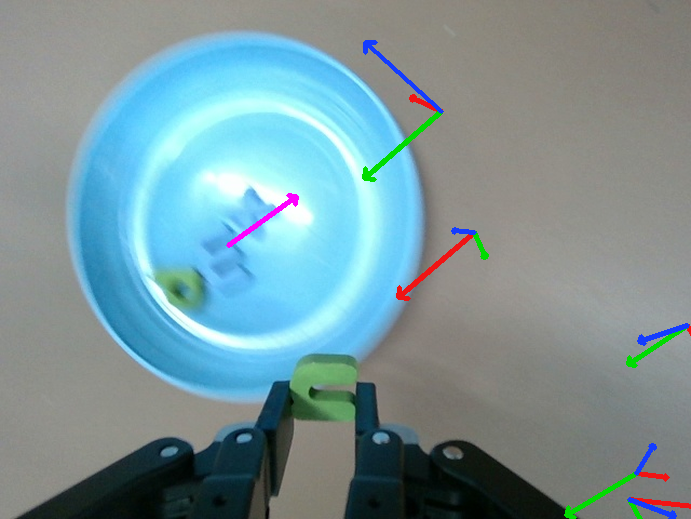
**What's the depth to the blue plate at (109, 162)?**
The blue plate at (109, 162) appears at a camera distance of 9.6 inches.

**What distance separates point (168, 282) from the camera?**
The camera depth at point (168, 282) is 9.9 inches.

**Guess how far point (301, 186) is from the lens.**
The camera sees point (301, 186) at a depth of 9.7 inches.

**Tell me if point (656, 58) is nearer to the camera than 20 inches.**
yes

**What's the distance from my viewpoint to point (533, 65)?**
The estimated depth of point (533, 65) from the camera is 9.3 inches.

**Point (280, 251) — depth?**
Point (280, 251) appears at a camera distance of 9.8 inches.

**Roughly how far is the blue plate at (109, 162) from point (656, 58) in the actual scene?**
The real-world distance between the blue plate at (109, 162) and point (656, 58) is approximately 12.4 inches.

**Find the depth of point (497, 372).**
The distance between the camera and point (497, 372) comes out to 9.4 inches.

